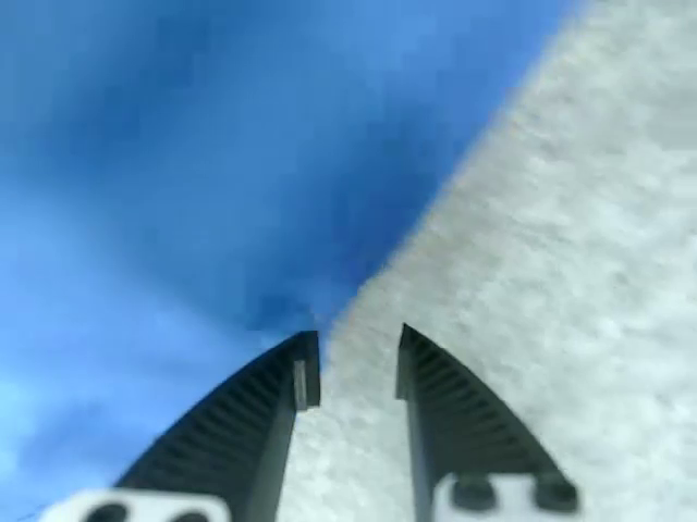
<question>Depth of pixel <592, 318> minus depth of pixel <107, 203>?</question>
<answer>~2.7 centimeters</answer>
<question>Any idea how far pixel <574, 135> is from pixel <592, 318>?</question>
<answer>~6.0 centimeters</answer>
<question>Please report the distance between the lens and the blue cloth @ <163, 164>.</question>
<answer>~12.3 centimeters</answer>
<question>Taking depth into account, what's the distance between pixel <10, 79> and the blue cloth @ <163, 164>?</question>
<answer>~3.7 centimeters</answer>
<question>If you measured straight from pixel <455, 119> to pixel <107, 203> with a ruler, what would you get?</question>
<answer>~9.1 centimeters</answer>
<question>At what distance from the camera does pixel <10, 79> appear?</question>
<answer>~11.0 centimeters</answer>
